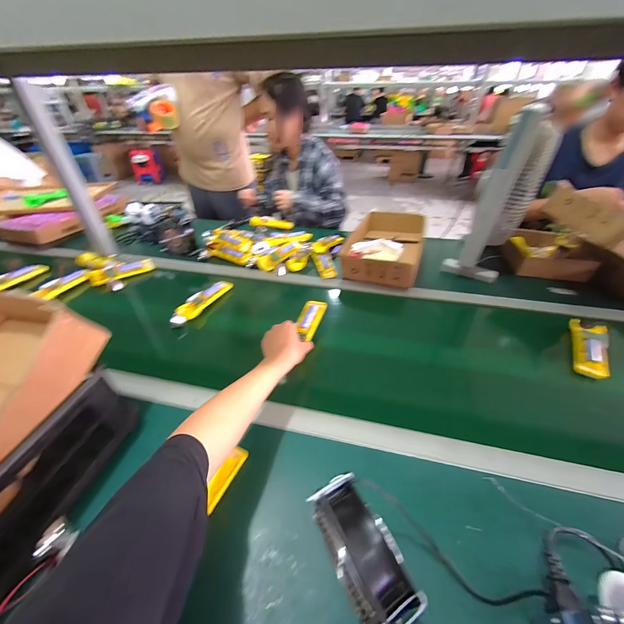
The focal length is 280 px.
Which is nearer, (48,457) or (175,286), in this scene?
(48,457)

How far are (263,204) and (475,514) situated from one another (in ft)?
4.292

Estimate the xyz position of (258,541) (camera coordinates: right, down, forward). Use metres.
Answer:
(-0.070, 0.298, 0.360)

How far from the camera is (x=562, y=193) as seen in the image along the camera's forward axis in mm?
704

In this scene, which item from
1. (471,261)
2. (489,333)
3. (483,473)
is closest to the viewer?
(483,473)

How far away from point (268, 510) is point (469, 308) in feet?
3.006

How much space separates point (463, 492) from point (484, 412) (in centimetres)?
65.1

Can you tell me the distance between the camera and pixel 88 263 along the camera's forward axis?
2.883 ft

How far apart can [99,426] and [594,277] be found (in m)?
1.173

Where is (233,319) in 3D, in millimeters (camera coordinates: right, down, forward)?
(-570, 56, 2004)

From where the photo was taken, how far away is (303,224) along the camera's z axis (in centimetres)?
121.3

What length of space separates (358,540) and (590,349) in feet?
2.048

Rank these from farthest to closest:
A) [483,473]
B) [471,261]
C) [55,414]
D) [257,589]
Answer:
1. [471,261]
2. [483,473]
3. [55,414]
4. [257,589]

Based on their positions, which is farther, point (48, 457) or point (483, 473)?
point (483, 473)

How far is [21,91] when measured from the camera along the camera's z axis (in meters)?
0.637

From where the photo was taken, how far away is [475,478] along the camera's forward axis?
15.92 inches

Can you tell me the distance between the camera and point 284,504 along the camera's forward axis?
1.283 feet

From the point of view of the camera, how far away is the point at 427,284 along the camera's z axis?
114.4cm

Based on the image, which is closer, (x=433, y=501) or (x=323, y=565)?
(x=323, y=565)

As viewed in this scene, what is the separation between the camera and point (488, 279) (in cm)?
79.7

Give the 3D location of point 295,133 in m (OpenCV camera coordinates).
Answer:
(-0.063, -0.695, 1.081)

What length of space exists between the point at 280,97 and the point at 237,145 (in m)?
0.388

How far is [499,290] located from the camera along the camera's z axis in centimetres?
89.6
